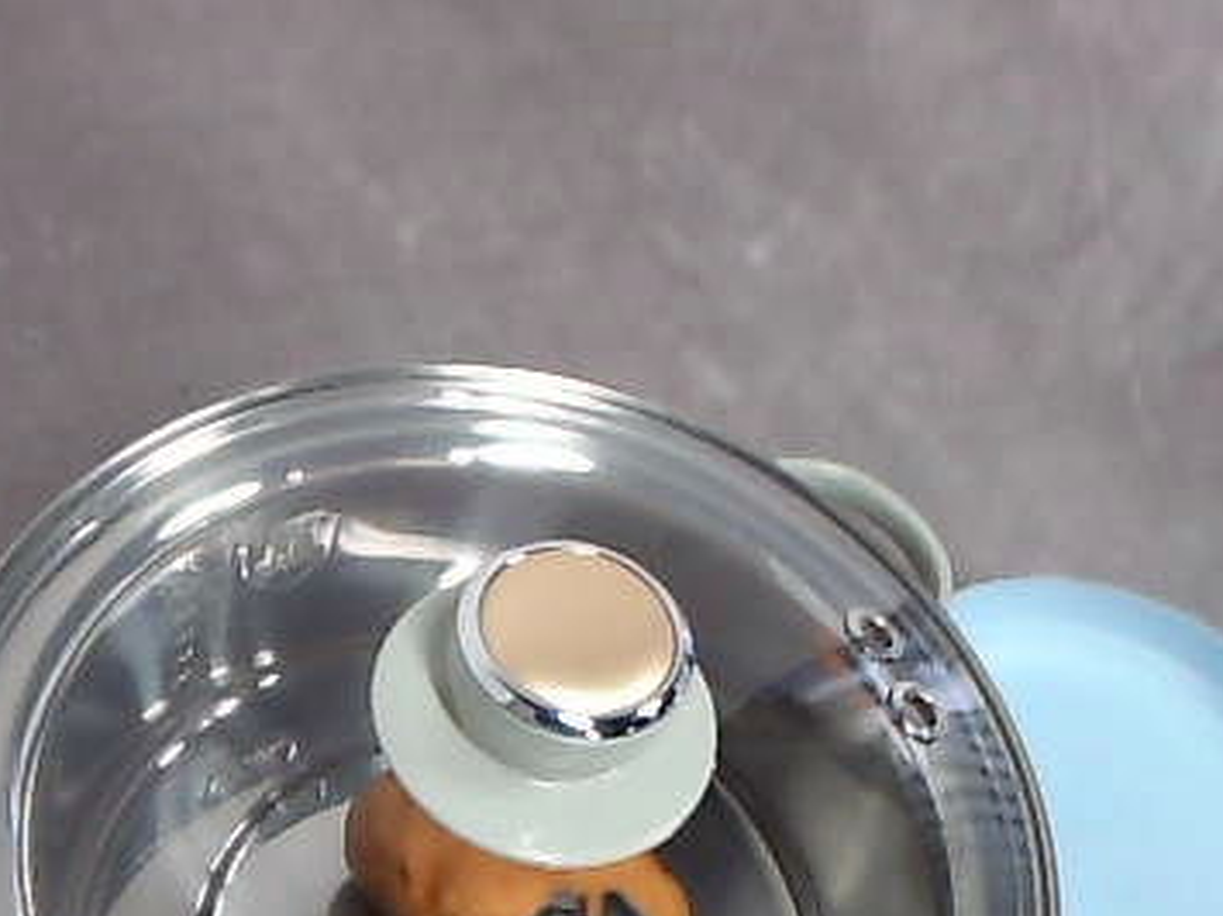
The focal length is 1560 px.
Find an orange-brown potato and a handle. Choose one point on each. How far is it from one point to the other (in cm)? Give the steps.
Orange-brown potato: at (449, 900), depth ~ 35.9 cm
Handle: at (880, 514), depth ~ 44.1 cm
Difference in the image plane ~ 14.9 cm
Depth difference = 44.1 - 35.9 = 8.2 cm
Straight-line distance = sqrt(difference in the image plane**2 + depth difference**2) = sqrt(14.9**2 + 8.2**2) = 17.0 cm
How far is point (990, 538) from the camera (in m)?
0.62
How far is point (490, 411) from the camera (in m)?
0.41
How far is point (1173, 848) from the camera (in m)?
0.54
